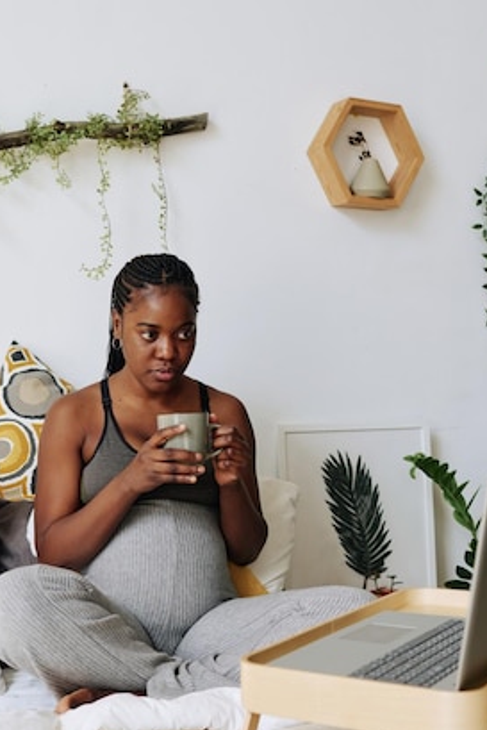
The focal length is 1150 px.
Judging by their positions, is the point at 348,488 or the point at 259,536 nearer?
the point at 259,536

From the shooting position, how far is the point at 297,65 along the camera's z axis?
3.14 meters

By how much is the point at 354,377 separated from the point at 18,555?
119cm

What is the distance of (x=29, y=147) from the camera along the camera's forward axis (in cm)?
280

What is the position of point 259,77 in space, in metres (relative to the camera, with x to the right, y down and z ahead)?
(0.04, -0.76, 3.09)

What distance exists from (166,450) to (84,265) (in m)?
0.92

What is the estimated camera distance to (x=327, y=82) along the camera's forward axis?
125 inches

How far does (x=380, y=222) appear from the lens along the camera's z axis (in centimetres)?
325

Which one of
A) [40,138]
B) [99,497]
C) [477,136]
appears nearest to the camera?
[99,497]

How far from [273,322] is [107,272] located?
18.9 inches

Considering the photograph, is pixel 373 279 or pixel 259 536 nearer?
pixel 259 536

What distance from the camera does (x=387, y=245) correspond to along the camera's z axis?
10.7 feet

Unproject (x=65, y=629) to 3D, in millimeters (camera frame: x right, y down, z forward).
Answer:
(-307, 454, 1976)

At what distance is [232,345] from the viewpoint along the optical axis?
9.99 feet

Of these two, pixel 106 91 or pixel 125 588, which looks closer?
pixel 125 588

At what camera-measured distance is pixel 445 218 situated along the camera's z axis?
332 cm

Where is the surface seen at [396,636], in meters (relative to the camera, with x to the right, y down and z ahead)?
(0.21, 0.37, 1.55)

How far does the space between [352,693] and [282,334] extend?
1.89m

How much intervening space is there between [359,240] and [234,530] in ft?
3.70

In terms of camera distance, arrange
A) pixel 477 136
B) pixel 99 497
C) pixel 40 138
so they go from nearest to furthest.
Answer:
pixel 99 497, pixel 40 138, pixel 477 136

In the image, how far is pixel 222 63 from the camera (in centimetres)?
305

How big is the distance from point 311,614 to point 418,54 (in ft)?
6.11

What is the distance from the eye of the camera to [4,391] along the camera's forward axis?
269 centimetres
